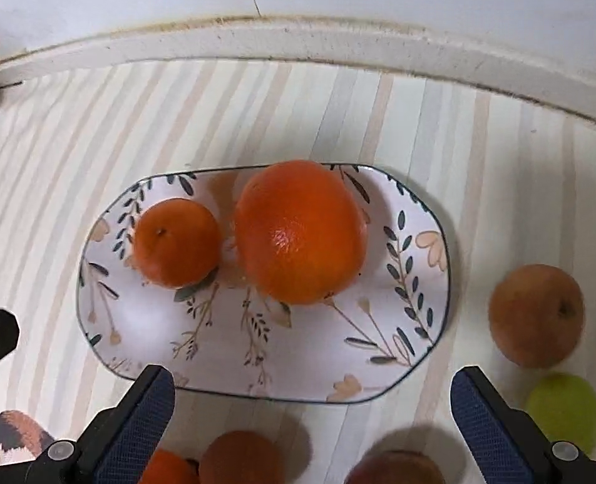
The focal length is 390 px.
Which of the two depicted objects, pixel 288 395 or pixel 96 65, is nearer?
pixel 288 395

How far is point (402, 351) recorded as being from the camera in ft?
0.73

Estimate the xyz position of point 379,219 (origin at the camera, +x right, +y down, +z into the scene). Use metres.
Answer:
(0.056, -0.016, 0.262)

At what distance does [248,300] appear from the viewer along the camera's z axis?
0.879 feet

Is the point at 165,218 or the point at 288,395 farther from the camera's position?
the point at 165,218

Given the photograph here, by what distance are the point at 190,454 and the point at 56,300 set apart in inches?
7.61

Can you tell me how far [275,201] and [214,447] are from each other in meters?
0.15

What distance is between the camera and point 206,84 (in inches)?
13.90

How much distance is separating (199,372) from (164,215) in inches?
4.24

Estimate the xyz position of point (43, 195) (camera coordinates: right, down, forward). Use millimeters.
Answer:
(-282, -55, 360)

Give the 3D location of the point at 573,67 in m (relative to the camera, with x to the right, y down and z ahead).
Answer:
(0.227, -0.150, 0.238)

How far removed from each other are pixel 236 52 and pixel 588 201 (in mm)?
347

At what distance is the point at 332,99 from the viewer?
31.7 centimetres

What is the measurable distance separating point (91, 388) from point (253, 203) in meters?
0.22

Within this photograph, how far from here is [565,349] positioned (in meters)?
0.17

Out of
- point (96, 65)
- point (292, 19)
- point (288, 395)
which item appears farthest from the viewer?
point (96, 65)

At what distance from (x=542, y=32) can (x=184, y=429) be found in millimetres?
408

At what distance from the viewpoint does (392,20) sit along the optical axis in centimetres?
27.6

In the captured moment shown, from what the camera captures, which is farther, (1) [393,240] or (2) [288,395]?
(1) [393,240]

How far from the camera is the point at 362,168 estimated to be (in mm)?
259

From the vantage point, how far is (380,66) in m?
0.32

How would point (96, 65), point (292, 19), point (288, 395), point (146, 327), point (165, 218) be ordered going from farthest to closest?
point (96, 65) → point (292, 19) → point (146, 327) → point (165, 218) → point (288, 395)

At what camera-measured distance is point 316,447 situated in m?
0.23
